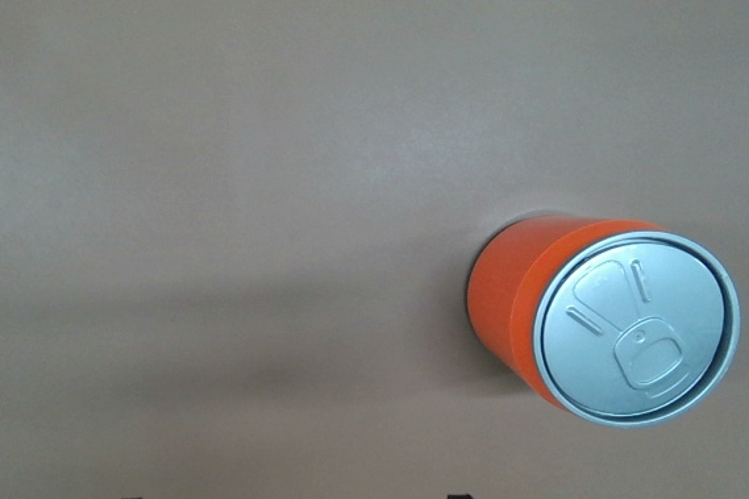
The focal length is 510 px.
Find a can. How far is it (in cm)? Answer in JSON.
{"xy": [612, 315], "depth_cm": 41.1}
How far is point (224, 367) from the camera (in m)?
0.646
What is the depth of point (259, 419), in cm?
66.0
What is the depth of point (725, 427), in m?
0.638
